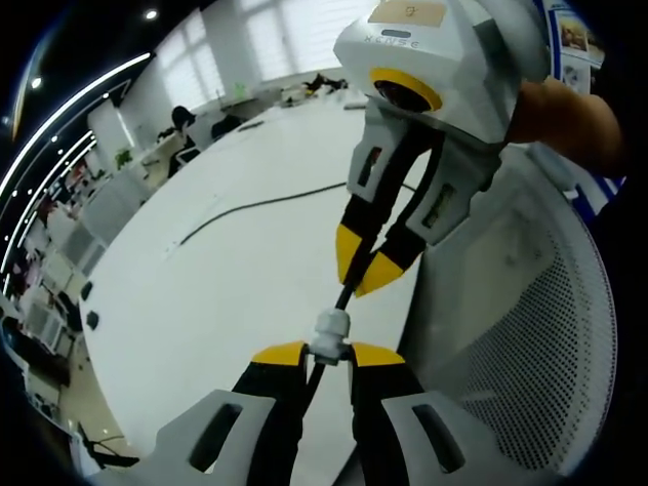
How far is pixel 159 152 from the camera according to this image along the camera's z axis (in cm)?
309.1

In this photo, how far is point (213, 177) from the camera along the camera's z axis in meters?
0.73

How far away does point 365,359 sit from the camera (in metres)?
0.09

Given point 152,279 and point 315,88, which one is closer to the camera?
point 152,279

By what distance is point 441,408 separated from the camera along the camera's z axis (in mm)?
46

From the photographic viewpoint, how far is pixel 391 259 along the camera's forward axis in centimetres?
12.6

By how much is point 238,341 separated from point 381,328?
0.730 ft

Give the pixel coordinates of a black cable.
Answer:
(342, 300)

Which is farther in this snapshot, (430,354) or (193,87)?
(193,87)

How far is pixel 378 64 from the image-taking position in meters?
0.05

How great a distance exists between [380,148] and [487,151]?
6.3 centimetres

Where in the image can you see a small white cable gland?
[329,334]

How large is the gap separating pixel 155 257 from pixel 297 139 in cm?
66.2

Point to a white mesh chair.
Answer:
(528, 336)

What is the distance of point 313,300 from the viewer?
1.087 feet

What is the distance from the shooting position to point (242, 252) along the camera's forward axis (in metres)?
0.43

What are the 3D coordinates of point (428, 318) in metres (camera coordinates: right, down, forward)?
(0.148, 0.107, 0.271)

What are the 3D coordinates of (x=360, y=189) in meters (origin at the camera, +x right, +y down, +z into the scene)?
(0.023, -0.034, 0.132)

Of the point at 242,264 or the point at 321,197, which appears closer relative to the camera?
the point at 242,264

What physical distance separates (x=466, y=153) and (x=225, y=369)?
380 millimetres
